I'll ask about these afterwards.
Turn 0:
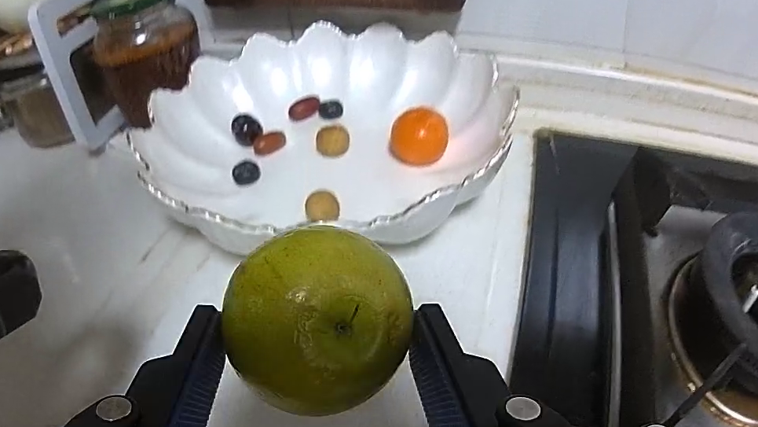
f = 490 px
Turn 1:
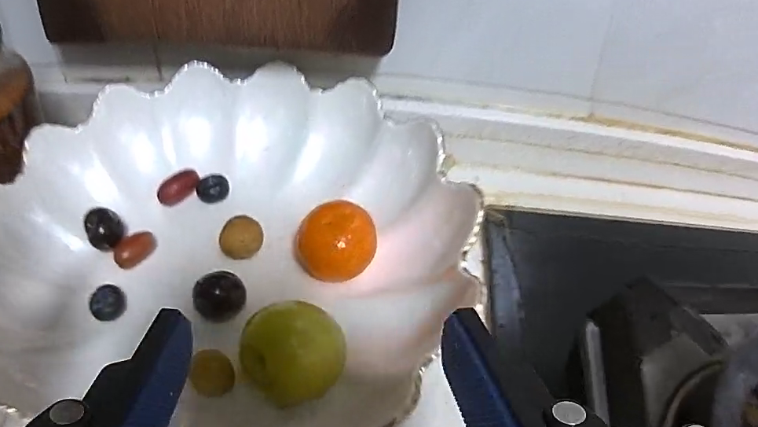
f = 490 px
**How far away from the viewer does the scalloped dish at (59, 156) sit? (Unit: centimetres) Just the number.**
29.3

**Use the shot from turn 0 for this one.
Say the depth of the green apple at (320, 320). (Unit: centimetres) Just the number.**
10.2

